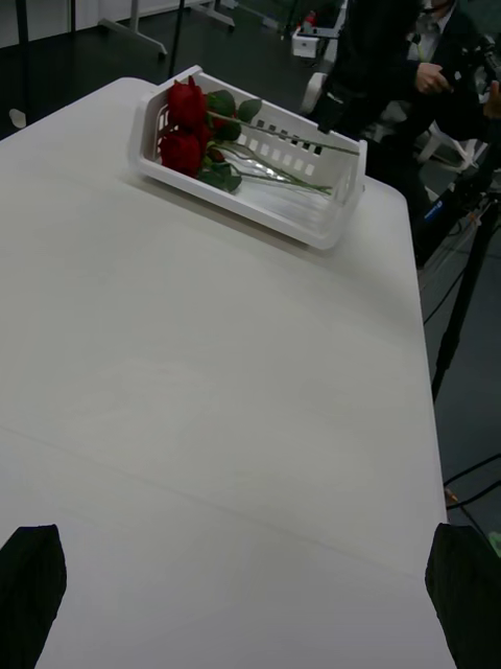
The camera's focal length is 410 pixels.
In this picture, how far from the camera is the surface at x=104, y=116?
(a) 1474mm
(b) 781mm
(b)
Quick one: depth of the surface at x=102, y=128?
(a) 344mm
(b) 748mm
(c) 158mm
(b)
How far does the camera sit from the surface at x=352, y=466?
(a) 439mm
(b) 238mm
(a)
